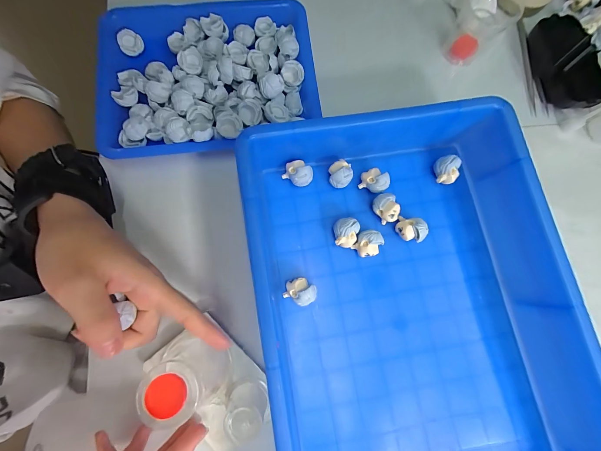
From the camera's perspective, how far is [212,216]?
0.267m

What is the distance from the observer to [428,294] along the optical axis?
0.258m

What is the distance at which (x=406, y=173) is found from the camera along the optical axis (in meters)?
0.280

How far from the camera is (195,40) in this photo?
290 millimetres

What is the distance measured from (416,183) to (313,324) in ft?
0.587

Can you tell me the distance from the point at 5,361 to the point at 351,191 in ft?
1.059

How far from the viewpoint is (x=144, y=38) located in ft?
0.928

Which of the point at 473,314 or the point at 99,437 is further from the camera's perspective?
the point at 473,314

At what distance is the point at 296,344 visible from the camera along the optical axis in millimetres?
242

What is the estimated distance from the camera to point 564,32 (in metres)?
0.296

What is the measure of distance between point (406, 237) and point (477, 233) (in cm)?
8.0

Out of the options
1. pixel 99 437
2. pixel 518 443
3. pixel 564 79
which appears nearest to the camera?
pixel 99 437

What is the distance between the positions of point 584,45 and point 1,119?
58.2 cm

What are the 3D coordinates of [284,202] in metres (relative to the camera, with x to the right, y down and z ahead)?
(-0.016, -0.023, 0.267)

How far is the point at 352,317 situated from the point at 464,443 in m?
0.139

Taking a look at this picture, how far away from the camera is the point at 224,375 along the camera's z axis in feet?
0.748

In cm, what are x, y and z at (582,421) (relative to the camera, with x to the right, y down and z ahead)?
(22.4, 15.6, 21.0)

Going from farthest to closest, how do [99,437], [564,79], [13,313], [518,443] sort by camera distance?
[564,79], [518,443], [13,313], [99,437]

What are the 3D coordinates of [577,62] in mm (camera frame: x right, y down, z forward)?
(311, -183, 297)

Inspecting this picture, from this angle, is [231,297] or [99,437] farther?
[231,297]

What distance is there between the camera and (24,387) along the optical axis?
0.749ft

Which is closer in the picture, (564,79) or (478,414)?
(478,414)

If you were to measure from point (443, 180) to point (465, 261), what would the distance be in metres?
0.084
